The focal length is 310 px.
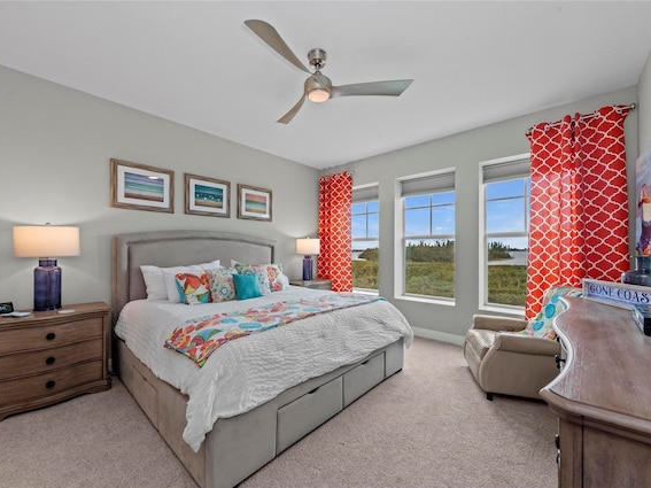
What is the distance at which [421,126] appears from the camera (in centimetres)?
372

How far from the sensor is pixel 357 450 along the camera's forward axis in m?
1.94

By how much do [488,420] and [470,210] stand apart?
244 cm

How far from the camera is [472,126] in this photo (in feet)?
12.3

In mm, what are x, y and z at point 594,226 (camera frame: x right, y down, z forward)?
(2539, -163, 2913)

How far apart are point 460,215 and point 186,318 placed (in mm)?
3384

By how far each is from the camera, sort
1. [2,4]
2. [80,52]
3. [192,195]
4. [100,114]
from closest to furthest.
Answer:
[2,4] < [80,52] < [100,114] < [192,195]

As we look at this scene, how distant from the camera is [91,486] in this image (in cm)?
163

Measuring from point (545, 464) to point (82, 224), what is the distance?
4.13 meters

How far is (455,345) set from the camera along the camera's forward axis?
396 centimetres

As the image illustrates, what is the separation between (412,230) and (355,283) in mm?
1423

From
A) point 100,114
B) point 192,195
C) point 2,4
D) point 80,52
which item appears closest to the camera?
point 2,4

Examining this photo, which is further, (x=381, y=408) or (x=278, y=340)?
(x=381, y=408)

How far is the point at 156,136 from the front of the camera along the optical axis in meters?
3.46

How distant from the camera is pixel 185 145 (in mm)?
3709

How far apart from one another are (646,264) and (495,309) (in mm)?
1747

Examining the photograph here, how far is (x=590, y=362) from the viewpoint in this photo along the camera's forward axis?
935 millimetres

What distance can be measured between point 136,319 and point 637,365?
10.2ft

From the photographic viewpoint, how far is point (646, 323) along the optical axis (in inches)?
47.7

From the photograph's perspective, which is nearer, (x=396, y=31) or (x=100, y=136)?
(x=396, y=31)

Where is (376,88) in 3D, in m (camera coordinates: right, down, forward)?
(0.37, -1.15, 2.27)

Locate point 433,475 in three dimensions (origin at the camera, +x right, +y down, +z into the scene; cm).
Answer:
(61, 132, 174)

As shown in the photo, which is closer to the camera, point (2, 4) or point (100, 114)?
point (2, 4)
